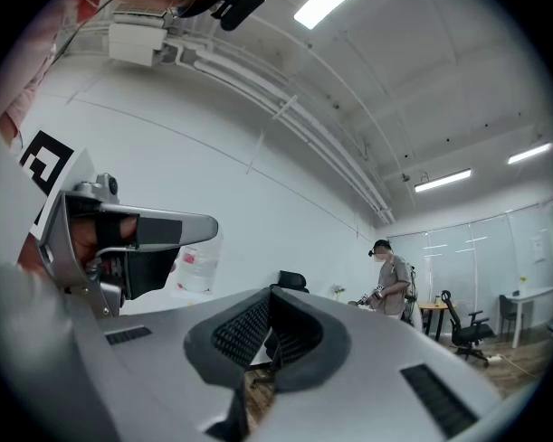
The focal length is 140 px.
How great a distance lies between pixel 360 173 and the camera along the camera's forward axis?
6.239 ft

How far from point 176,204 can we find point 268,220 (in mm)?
865

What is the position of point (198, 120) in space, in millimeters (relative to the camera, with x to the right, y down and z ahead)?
(-823, -1067, 1136)

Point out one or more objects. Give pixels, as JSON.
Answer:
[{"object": "distant person", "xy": [392, 289]}]

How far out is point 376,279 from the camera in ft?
9.809

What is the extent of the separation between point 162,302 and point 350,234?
2.858 metres

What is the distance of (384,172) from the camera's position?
8.942 ft

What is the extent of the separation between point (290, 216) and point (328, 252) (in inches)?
33.61

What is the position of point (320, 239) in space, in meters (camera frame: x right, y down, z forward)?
(0.628, 0.270, 1.873)

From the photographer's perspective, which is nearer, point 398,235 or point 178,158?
point 178,158

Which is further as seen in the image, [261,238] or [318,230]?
[318,230]

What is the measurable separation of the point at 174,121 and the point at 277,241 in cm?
165.0

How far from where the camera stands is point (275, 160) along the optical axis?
1.659 m

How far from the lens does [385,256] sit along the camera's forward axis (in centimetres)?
140.5

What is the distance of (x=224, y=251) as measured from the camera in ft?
3.629

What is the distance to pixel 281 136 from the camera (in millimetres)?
1821

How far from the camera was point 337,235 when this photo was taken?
84.40 inches

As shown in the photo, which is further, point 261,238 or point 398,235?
point 398,235
